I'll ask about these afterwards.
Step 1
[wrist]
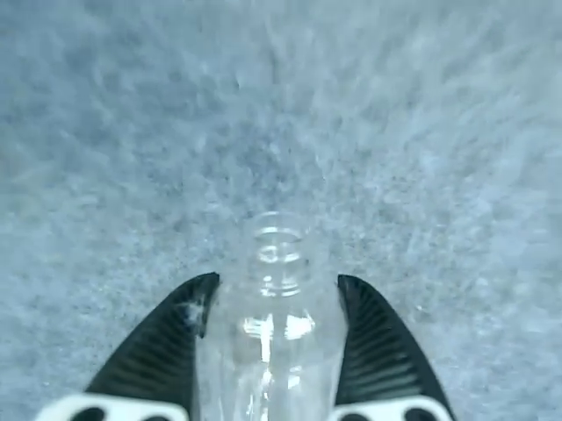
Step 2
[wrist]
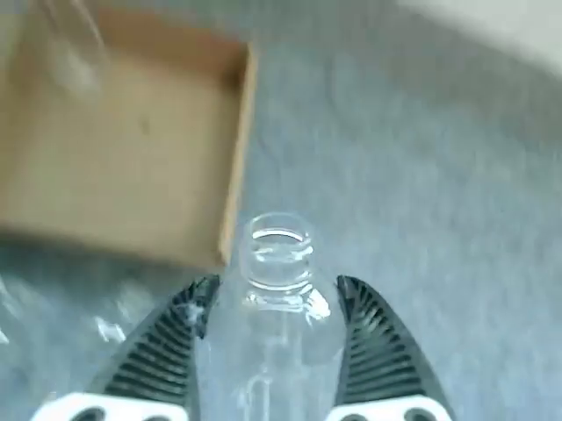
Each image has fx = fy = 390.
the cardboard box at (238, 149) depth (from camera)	27 cm
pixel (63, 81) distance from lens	29 cm
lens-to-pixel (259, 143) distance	32 cm
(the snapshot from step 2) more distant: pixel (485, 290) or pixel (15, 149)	pixel (485, 290)
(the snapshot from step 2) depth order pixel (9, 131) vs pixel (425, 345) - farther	pixel (425, 345)
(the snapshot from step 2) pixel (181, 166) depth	30 cm
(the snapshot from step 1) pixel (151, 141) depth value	14 cm
